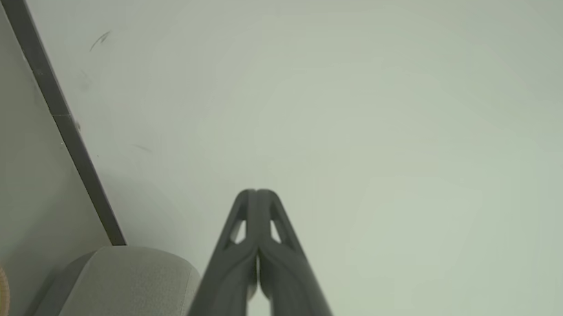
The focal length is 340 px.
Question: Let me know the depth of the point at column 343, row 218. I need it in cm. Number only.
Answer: 99.5

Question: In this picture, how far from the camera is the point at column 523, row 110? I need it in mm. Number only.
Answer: 835

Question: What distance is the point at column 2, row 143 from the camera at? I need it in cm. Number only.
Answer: 65.4

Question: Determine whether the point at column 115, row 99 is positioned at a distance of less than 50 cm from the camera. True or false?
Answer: false

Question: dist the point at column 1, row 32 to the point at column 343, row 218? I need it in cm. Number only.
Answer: 95.1

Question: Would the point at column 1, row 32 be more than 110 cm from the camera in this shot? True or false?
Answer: false

